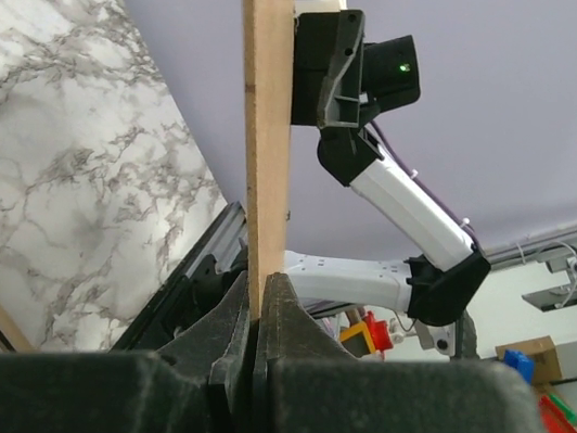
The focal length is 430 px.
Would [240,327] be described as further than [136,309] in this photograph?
No

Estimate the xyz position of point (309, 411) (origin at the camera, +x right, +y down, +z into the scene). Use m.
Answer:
(0.002, 0.015, 0.031)

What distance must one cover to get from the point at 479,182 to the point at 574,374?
246.4cm

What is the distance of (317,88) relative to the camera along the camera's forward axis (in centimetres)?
39.5

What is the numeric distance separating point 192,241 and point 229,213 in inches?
6.89

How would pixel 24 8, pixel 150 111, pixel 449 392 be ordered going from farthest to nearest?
1. pixel 150 111
2. pixel 24 8
3. pixel 449 392

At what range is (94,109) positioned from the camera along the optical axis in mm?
599

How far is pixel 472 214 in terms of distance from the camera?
0.862 m

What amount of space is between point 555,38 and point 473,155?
22.5 centimetres

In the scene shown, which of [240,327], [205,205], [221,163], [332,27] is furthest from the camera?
[221,163]

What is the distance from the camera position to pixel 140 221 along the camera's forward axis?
2.008 feet

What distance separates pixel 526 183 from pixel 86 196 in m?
0.772

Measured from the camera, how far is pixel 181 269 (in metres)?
0.667

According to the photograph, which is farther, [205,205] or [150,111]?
[205,205]

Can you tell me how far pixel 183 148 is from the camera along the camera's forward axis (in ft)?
2.620

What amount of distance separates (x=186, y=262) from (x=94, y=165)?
0.209 meters

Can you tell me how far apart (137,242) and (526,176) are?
714 mm

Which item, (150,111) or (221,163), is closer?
(150,111)

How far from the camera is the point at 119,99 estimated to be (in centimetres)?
66.3

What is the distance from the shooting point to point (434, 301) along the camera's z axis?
0.552m

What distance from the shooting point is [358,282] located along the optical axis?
22.68 inches

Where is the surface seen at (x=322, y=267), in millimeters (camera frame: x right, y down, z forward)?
(47, 71, 592)

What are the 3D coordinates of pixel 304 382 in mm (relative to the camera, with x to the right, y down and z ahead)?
(1, 13, 33)
